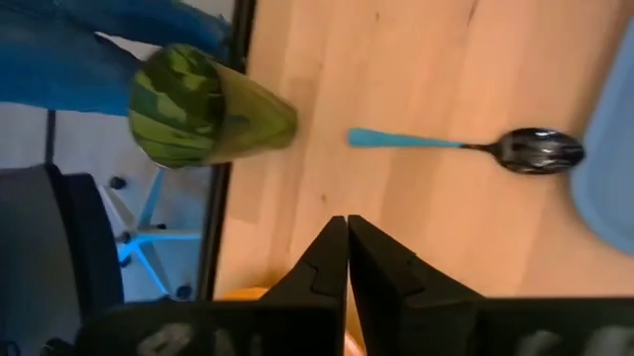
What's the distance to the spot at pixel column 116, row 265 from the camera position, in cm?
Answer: About 91.0 cm
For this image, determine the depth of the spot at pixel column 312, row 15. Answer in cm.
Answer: About 34.8 cm
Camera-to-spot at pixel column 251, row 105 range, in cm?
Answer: About 24.7 cm
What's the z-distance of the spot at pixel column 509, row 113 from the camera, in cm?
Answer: About 29.0 cm
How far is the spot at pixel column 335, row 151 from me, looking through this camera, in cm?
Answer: About 34.8 cm
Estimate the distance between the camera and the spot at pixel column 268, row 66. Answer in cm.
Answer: About 36.9 cm
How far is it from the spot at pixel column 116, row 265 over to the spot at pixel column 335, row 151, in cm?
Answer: About 86.2 cm
